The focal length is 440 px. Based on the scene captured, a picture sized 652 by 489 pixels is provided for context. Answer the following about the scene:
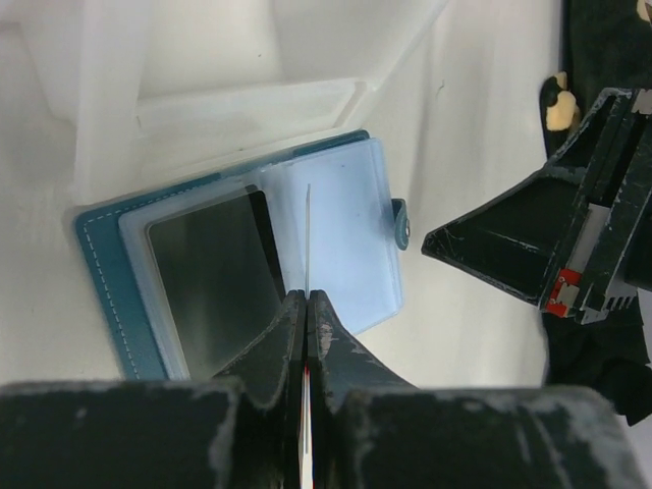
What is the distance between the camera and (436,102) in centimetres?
30.1

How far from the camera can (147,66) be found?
0.495ft

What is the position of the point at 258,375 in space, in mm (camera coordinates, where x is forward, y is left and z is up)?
(79, 12, -24)

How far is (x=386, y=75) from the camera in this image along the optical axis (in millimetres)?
164

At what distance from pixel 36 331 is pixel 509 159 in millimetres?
389

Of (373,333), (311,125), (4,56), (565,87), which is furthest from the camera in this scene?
(565,87)

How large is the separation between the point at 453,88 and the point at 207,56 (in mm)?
207

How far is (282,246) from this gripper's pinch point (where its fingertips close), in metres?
0.052

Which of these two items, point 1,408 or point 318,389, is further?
point 318,389

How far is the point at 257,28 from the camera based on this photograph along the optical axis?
7.24 inches

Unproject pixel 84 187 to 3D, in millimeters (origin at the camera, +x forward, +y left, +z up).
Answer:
(108, 60, 14)

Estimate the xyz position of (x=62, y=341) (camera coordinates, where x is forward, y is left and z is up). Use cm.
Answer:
(13.8, 8.4, -3.1)

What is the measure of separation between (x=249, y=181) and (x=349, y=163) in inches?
2.30

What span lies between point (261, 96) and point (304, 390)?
0.092 metres

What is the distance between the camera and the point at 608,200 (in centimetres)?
18.5

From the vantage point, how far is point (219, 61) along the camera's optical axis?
0.564ft

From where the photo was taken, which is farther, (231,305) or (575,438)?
(231,305)

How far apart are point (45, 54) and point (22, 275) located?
66 mm

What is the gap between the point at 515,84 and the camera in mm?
405

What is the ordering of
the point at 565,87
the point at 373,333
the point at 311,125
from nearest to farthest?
the point at 311,125, the point at 373,333, the point at 565,87

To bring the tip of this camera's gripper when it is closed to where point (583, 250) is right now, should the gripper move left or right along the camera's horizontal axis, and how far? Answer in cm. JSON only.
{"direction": "right", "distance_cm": 11.3}

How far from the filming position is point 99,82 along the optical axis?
0.087m

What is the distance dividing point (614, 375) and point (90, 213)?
1.922 ft

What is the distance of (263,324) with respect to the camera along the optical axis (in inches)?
7.30

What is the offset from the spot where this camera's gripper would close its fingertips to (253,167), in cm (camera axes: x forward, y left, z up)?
(2.9, 2.3, 5.0)

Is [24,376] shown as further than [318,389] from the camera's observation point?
Yes

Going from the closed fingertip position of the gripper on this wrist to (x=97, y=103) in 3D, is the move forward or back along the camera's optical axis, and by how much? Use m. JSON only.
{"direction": "back", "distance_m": 0.059}
